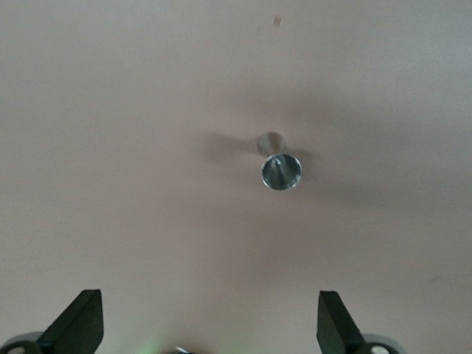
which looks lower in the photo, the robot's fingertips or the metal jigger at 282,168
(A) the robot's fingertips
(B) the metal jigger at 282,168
A
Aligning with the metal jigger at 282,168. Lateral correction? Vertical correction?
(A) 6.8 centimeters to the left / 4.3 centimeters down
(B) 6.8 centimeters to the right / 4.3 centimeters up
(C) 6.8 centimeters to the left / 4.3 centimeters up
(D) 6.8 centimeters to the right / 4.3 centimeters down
B
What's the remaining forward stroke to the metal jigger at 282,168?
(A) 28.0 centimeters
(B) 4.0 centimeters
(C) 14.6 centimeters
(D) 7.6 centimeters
A
